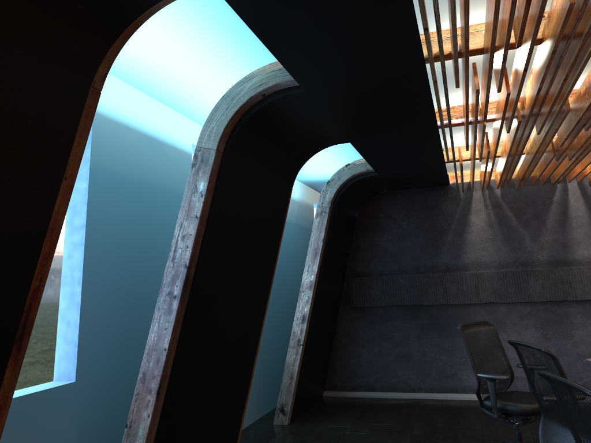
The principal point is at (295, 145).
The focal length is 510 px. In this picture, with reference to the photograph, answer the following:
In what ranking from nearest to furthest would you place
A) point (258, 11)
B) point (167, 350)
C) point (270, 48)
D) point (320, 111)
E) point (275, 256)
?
point (258, 11) → point (270, 48) → point (167, 350) → point (320, 111) → point (275, 256)

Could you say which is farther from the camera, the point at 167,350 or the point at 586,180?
the point at 586,180

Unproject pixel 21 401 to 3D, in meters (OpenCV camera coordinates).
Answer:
(-1.76, 1.64, 3.25)

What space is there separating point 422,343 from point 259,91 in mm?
5483

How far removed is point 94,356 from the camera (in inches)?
154

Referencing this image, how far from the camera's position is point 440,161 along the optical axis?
6.12 meters

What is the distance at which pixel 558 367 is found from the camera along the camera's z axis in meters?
3.13

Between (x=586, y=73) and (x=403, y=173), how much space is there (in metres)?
2.49

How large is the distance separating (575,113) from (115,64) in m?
3.98

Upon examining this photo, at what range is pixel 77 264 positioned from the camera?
394 centimetres

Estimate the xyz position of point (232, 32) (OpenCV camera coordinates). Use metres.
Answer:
(-0.48, -0.87, 3.89)

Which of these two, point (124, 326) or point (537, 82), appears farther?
point (124, 326)

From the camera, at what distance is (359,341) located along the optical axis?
307 inches

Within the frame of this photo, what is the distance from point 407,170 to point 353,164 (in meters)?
0.72

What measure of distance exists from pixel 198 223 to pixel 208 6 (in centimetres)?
153

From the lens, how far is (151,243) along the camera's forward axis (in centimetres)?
482

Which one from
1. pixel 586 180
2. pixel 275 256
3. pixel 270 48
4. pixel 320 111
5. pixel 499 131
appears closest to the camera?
pixel 270 48

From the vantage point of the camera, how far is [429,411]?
660cm

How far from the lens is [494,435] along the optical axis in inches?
216

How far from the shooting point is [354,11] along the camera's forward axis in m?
2.66

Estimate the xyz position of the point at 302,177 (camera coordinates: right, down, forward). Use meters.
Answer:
(0.12, 0.59, 9.31)

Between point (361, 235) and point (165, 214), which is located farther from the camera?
point (361, 235)

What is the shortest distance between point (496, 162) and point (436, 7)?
6.97m
